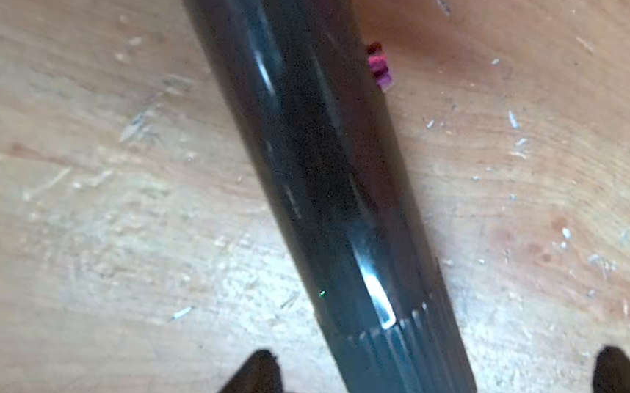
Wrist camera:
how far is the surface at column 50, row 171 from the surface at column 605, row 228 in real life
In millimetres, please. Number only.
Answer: 164
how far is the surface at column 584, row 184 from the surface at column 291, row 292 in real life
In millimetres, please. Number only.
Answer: 97
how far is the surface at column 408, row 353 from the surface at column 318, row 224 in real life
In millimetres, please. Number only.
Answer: 38
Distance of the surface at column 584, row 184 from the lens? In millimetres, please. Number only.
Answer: 148
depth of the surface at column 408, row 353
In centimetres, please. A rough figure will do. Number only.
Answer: 12
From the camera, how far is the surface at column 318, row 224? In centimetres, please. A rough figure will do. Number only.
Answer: 11
